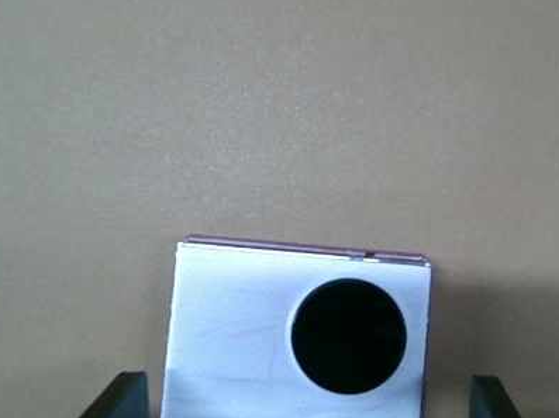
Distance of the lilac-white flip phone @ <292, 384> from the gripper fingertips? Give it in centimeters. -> 3.1 centimetres.
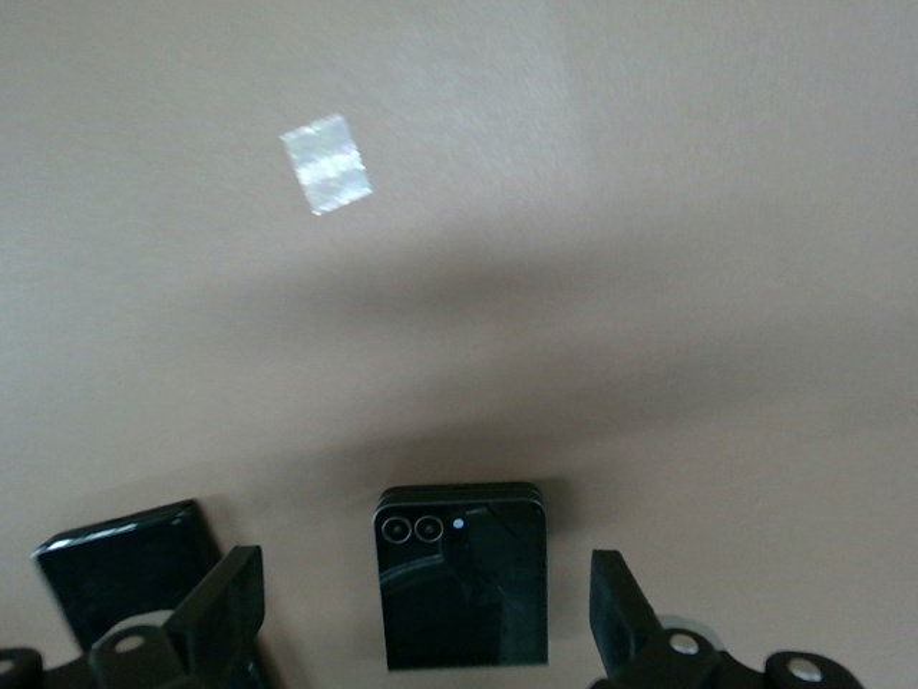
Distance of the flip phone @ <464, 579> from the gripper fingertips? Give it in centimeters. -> 7.8 centimetres.
